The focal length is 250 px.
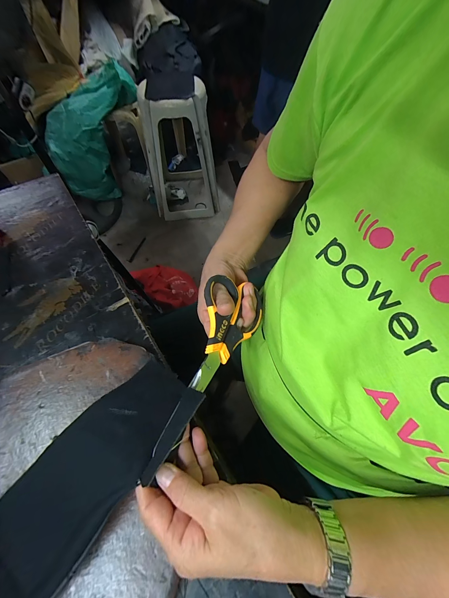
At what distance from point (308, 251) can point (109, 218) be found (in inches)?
58.71

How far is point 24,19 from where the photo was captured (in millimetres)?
1367

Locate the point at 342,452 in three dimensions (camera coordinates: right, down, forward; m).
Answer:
(0.129, 0.168, 0.276)

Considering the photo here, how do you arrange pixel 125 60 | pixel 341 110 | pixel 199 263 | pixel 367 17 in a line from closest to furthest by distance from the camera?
1. pixel 367 17
2. pixel 341 110
3. pixel 199 263
4. pixel 125 60

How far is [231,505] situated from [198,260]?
1160 mm

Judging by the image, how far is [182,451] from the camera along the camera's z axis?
22.5cm

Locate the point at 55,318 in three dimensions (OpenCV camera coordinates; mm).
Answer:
(-221, 26, 330)

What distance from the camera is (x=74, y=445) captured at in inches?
8.19

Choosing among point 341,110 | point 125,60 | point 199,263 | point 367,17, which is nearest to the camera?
point 367,17

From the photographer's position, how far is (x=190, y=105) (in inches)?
38.09

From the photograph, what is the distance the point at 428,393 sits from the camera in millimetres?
164

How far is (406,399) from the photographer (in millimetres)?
173

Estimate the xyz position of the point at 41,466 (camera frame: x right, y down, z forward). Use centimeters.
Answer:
(-14.8, 13.6, 20.5)

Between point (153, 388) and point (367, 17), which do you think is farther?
point (153, 388)

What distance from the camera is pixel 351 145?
0.185 metres

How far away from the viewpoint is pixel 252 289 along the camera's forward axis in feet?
1.025

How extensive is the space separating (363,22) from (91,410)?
34.3 centimetres

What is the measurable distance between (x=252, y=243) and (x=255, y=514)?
29.8cm

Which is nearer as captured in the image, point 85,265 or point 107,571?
point 107,571

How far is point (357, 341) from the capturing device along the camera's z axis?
21.2cm

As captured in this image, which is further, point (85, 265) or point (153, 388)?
point (85, 265)

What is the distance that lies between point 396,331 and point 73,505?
279 mm

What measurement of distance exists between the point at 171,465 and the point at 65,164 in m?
1.527
